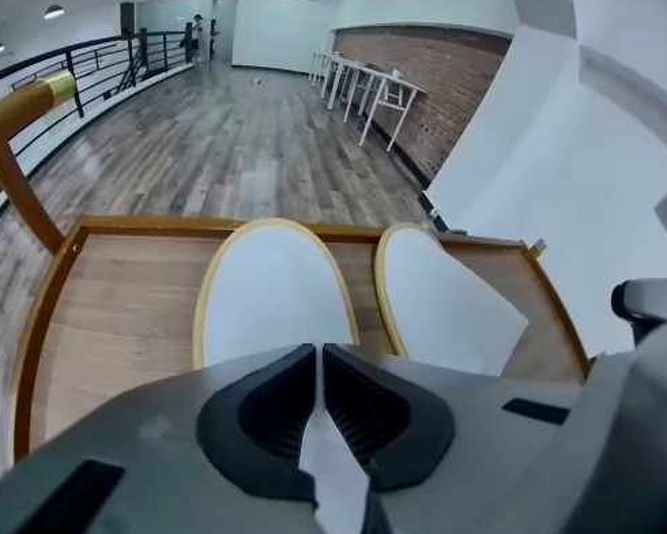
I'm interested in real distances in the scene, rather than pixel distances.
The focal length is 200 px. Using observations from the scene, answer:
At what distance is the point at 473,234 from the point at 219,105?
3.008 meters

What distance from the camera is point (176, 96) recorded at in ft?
6.036

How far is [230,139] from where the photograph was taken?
4.719 feet

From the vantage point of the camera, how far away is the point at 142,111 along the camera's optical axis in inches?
56.83

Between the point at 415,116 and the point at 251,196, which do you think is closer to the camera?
the point at 251,196

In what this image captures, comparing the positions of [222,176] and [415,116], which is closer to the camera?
[222,176]

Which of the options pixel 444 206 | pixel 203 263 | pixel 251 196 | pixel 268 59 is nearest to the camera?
pixel 203 263

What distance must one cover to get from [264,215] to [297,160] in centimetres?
71.2

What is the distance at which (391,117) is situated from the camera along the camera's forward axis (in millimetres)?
2130

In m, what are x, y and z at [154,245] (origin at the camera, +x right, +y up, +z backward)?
(-0.147, 0.014, -0.134)

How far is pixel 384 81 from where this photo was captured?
1415mm

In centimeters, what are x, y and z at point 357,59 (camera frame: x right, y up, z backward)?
(51.0, 361.9, -260.7)

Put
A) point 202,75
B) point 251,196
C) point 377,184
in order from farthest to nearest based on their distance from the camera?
point 202,75 > point 377,184 > point 251,196

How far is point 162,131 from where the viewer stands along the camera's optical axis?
1288 mm

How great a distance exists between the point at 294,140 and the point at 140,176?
4.309 feet

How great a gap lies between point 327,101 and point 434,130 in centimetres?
222.3

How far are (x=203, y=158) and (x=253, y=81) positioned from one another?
3302 millimetres

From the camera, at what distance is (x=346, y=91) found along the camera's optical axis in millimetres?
3120

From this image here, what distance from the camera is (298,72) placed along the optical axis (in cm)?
394.0

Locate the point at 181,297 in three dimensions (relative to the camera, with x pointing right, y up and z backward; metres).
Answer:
(-0.107, -0.024, -0.125)

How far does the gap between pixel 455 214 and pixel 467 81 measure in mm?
1141

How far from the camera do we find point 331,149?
69.28 inches

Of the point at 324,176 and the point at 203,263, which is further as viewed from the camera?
the point at 324,176
